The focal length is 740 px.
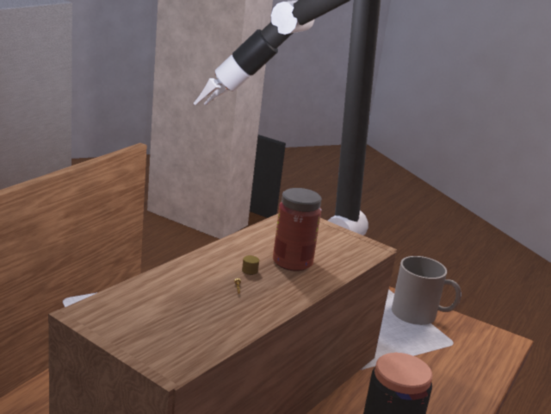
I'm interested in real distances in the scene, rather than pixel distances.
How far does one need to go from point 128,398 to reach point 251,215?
2.956 m

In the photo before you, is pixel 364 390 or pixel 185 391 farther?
pixel 364 390

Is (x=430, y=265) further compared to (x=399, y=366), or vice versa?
(x=430, y=265)

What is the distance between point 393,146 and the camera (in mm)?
4849

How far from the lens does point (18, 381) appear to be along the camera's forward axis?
1667 millimetres

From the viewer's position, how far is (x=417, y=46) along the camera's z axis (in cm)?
454.1

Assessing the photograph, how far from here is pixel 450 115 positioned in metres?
4.321

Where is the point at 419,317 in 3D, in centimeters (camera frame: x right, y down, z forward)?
(27.7, 21.2, 142.2)

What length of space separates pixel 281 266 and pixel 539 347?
7.221 ft

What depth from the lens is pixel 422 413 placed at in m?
1.044

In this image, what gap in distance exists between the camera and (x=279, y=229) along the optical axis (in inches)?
43.61

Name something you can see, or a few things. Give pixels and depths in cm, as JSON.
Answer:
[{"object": "mug", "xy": [421, 291], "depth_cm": 140.0}]

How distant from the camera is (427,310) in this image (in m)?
1.418

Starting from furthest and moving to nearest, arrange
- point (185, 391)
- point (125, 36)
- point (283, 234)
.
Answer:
point (125, 36), point (283, 234), point (185, 391)

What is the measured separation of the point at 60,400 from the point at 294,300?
340 mm

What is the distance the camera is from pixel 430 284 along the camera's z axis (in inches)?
54.85

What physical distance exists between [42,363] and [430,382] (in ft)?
3.373

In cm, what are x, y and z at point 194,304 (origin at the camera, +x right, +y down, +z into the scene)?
(-11.0, 13.2, 100.5)
